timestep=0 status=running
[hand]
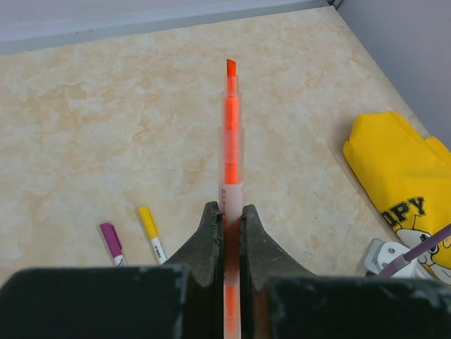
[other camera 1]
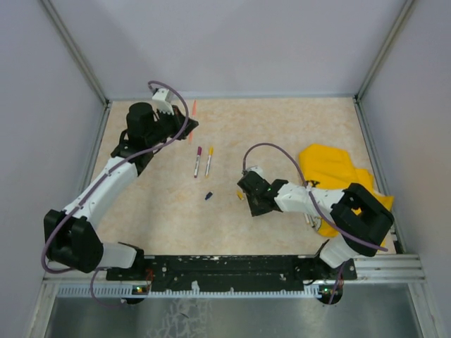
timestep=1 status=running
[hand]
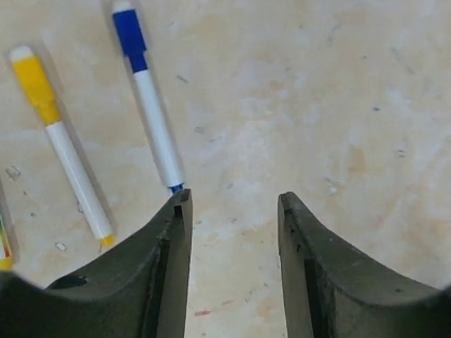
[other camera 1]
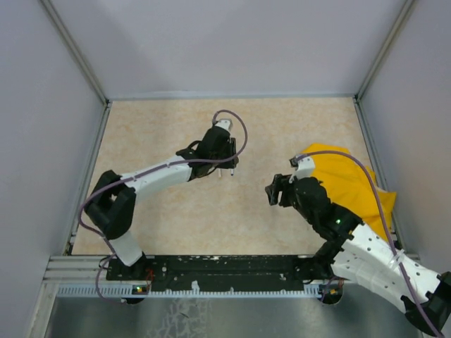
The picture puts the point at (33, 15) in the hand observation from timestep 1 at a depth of 0.223m.
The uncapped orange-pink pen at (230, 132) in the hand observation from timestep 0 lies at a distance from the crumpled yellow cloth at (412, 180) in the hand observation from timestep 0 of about 0.509m.
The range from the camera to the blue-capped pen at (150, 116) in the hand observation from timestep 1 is 0.240m.
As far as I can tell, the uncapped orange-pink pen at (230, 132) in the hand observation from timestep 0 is 0.114m from the camera.
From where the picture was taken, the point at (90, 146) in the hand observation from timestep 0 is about 0.407m away.
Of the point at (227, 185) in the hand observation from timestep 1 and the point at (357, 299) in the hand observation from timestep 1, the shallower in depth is the point at (357, 299) in the hand observation from timestep 1.
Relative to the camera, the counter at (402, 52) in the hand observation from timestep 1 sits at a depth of 0.282m.
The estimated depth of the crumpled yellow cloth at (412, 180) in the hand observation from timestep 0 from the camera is 0.514m.
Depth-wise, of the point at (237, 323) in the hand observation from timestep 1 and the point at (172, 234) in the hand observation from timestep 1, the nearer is the point at (172, 234) in the hand observation from timestep 1.
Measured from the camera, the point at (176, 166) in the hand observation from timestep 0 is 0.437m away.
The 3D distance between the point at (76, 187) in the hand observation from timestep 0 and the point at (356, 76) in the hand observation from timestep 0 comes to 0.593m.
